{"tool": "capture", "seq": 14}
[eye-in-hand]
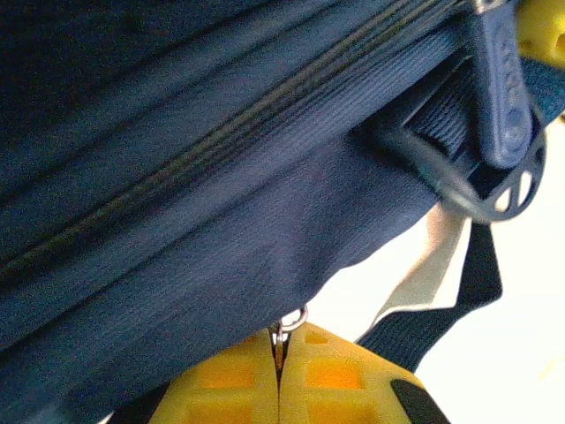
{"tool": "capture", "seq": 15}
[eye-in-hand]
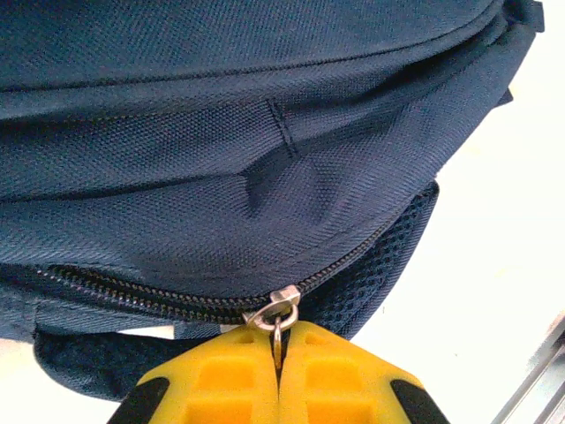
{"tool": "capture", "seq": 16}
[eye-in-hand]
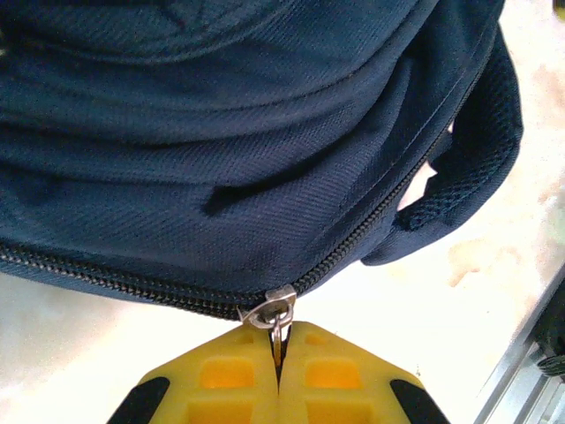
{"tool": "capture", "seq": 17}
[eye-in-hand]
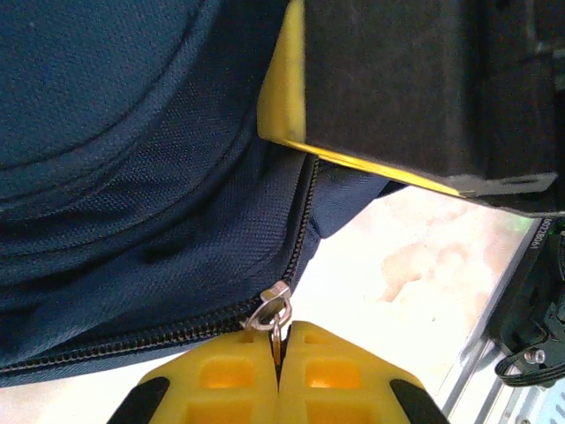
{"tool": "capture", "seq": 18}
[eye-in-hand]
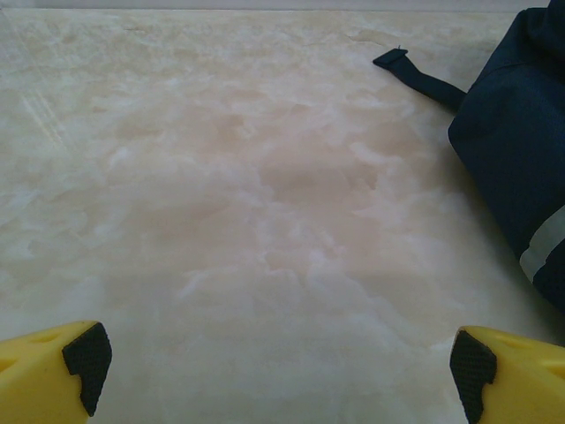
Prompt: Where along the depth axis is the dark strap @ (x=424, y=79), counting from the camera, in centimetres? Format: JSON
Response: {"answer_cm": 27.0}

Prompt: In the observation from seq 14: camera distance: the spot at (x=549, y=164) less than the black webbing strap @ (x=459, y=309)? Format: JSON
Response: {"answer": false}

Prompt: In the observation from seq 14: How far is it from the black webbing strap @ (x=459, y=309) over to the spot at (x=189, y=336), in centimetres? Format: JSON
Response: {"answer_cm": 14.2}

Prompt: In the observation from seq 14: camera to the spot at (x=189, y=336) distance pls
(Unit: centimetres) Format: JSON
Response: {"answer_cm": 6.5}

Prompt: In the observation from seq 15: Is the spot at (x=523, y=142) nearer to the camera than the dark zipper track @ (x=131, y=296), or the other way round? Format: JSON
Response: {"answer": "dark zipper track @ (x=131, y=296)"}

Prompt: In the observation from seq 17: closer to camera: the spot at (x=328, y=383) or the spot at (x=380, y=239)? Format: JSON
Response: {"answer": "spot at (x=328, y=383)"}

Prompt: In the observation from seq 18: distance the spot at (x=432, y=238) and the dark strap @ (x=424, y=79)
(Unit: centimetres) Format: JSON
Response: {"answer_cm": 14.9}

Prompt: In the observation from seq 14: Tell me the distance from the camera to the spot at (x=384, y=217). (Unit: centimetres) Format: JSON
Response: {"answer_cm": 8.0}

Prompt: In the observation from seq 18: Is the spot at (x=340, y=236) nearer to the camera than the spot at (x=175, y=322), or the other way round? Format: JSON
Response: {"answer": "spot at (x=175, y=322)"}

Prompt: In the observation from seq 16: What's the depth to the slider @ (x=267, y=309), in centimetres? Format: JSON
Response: {"answer_cm": 8.7}

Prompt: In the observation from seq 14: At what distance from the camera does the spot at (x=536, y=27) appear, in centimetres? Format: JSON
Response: {"answer_cm": 10.3}

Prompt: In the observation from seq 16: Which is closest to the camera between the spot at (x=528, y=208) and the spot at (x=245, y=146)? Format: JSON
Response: {"answer": "spot at (x=245, y=146)"}

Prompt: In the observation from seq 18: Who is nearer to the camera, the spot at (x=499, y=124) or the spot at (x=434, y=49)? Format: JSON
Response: {"answer": "spot at (x=499, y=124)"}

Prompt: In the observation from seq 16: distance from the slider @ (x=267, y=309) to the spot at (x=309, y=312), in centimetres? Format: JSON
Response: {"answer_cm": 11.2}

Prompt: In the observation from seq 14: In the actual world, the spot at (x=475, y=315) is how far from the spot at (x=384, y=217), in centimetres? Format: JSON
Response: {"answer_cm": 12.9}

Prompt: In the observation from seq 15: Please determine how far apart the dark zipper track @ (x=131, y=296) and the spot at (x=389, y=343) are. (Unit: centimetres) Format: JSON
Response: {"answer_cm": 17.1}

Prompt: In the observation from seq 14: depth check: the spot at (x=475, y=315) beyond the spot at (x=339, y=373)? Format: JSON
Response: {"answer": true}

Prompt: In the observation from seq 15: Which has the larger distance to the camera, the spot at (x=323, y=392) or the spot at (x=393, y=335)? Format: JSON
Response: {"answer": "spot at (x=393, y=335)"}

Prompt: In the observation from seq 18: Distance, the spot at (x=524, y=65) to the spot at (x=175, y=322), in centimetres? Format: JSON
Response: {"answer_cm": 20.9}

